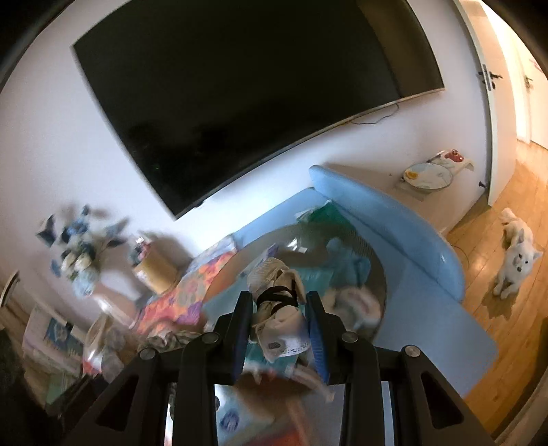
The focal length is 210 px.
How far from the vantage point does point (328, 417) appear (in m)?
0.185

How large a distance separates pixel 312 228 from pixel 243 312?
0.264 metres

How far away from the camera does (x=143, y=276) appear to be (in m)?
0.471

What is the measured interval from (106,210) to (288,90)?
53.7 cm

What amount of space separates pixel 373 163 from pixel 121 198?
763 mm

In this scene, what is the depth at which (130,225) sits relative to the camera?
0.475 meters

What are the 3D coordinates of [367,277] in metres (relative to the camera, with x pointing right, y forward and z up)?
(0.110, 0.238, -0.040)

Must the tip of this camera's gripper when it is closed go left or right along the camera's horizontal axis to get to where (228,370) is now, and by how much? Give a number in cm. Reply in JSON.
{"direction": "left", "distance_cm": 1.8}

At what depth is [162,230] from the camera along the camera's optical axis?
517 mm

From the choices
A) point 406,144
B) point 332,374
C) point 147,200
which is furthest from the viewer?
point 406,144

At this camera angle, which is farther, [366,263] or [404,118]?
[404,118]

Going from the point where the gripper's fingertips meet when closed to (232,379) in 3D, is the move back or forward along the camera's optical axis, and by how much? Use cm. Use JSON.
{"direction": "back", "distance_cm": 6.7}

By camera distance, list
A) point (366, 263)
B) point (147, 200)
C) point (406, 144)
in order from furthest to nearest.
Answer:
point (406, 144), point (147, 200), point (366, 263)

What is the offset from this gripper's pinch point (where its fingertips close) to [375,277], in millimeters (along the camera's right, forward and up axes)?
(116, 99, -3)

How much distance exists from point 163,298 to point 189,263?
0.129m

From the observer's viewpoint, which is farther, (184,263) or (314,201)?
(184,263)

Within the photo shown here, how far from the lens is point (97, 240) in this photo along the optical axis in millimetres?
438

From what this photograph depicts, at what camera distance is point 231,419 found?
6.81 inches

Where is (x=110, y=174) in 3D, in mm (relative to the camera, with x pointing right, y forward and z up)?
(-417, 390, 174)

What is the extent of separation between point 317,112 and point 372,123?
26.5cm

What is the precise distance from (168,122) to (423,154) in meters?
0.889

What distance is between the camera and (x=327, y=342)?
7.6cm

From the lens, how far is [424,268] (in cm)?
26.5

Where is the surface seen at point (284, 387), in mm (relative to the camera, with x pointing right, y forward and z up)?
(10, 234, -190)

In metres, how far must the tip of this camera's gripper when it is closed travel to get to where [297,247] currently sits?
0.205

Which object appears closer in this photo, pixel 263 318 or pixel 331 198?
pixel 263 318

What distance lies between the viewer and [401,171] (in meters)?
0.670
